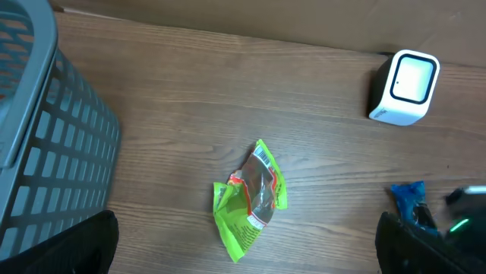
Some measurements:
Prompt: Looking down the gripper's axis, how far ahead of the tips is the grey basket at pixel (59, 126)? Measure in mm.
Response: 180

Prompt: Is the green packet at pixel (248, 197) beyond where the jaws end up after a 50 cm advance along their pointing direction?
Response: No.

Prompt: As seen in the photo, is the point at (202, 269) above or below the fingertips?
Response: Below.

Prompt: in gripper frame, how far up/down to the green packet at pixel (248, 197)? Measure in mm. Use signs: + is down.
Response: 194

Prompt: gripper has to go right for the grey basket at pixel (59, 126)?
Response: No.

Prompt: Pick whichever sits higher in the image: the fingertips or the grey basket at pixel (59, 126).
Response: The grey basket at pixel (59, 126).

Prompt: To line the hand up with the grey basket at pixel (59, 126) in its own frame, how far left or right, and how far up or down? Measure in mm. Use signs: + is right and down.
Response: [-207, 37]

